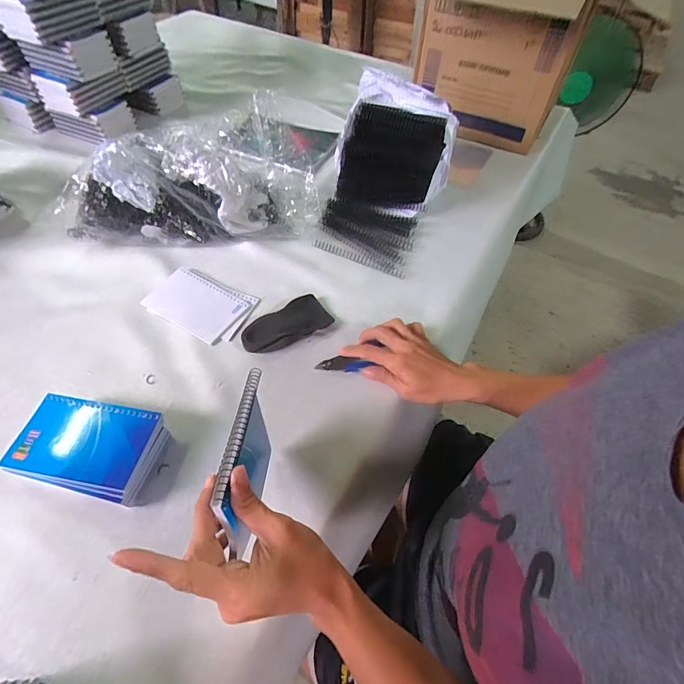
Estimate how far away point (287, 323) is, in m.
0.511
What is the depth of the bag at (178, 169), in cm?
58.7
